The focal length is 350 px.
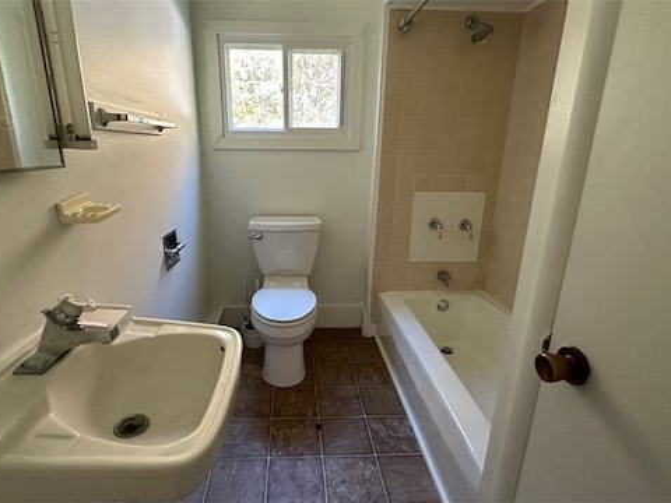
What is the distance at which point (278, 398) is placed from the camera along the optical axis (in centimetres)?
183

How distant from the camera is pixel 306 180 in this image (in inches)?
89.0

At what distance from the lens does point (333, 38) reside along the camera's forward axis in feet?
6.80

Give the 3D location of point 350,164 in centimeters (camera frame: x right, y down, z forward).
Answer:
(8, -56, 227)

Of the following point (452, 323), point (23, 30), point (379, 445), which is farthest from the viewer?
point (452, 323)

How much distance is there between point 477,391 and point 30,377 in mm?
1827

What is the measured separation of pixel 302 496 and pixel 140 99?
1628 mm

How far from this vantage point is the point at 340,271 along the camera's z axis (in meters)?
2.47

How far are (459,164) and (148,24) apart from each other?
5.58ft

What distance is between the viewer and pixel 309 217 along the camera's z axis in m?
2.29

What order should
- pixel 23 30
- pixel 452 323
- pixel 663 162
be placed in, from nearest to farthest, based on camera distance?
pixel 663 162 → pixel 23 30 → pixel 452 323

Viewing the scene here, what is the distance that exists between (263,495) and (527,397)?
1.07 metres

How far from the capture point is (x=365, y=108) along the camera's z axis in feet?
7.17

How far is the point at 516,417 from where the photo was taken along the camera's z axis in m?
0.82

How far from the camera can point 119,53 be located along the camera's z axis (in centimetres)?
112

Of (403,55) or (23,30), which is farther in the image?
(403,55)

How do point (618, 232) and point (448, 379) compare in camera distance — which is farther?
point (448, 379)

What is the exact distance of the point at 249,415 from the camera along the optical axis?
5.58ft

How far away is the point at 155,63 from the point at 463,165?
5.51 feet

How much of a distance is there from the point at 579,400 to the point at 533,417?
162mm

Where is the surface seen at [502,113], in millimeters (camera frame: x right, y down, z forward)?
(945, -787, 2070)

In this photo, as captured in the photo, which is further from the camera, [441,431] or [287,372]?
[287,372]

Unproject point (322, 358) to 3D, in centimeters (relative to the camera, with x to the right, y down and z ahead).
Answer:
(-9, 67, 219)
